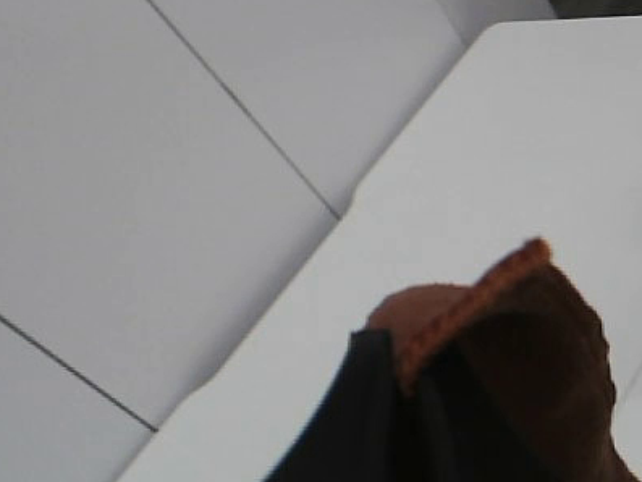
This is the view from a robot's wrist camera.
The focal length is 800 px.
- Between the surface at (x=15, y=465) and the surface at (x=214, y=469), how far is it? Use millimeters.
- Estimated: 226 millimetres.
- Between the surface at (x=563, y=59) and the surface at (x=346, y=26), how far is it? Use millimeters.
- Estimated: 317 millimetres.
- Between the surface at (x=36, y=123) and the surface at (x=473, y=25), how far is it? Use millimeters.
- Estimated: 751 millimetres.
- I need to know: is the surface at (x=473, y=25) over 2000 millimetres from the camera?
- no
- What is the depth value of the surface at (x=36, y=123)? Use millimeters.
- Close to 912 millimetres.
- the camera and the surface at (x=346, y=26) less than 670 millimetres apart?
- no
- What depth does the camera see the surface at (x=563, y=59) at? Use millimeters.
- It's 1111 millimetres away.
